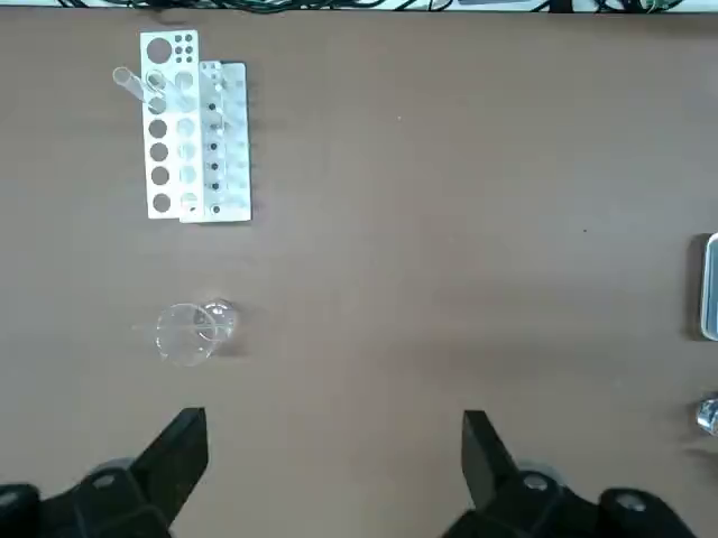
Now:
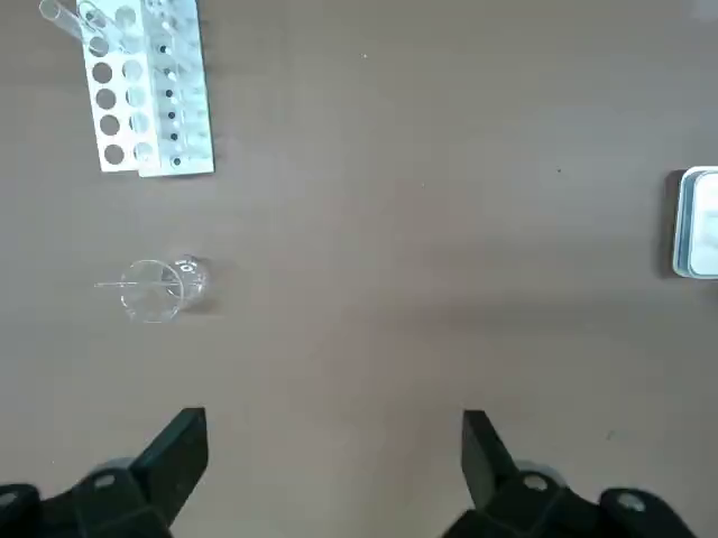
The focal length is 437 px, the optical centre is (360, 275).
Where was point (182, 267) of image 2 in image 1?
[214, 310]
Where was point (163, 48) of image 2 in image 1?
[212, 106]
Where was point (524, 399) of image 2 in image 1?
[549, 458]
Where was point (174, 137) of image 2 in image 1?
[215, 186]
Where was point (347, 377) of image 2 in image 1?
[369, 426]
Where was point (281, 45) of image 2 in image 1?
[321, 106]
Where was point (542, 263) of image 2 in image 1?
[567, 320]
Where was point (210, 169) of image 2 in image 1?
[247, 218]
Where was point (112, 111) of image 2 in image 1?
[164, 163]
